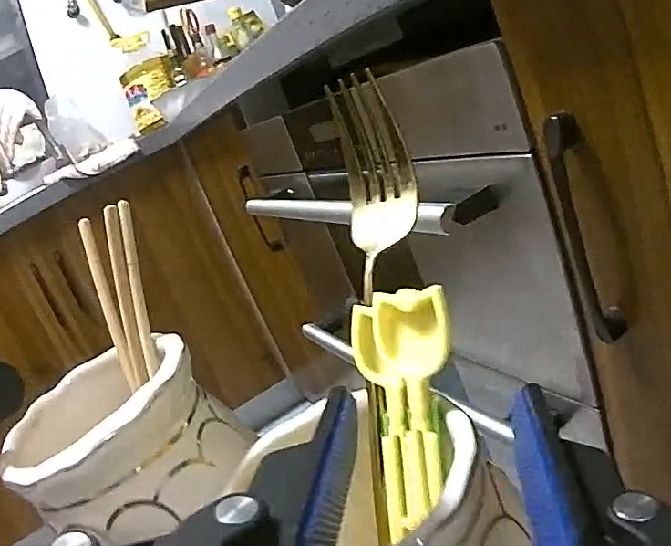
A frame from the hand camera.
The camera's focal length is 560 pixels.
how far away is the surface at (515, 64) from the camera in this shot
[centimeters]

Somewhere near 30.6cm.

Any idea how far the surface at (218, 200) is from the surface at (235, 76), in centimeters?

The distance is about 64.9cm.

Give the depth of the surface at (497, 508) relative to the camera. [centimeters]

Estimated at 13.5cm.

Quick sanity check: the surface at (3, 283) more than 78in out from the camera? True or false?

False.

